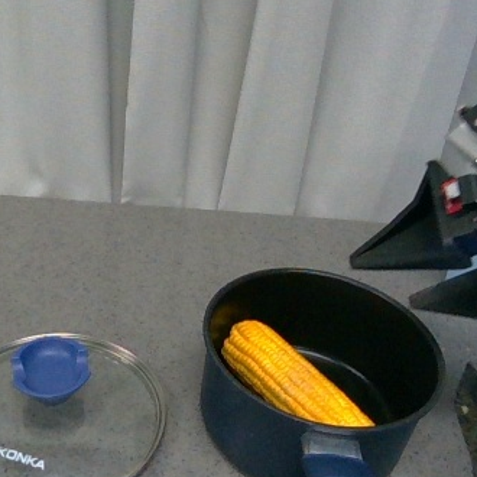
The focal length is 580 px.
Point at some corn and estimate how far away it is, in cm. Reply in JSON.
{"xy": [263, 359], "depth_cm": 43.2}
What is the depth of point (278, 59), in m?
0.615
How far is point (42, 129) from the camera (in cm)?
68.8
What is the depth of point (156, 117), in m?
0.660
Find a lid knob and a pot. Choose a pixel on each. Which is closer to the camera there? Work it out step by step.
Lid knob: pixel (51, 372), depth: about 41.7 cm
Pot: pixel (376, 350), depth: about 46.5 cm
Compare the depths: 41.7 < 46.5
Closer to the camera: lid knob
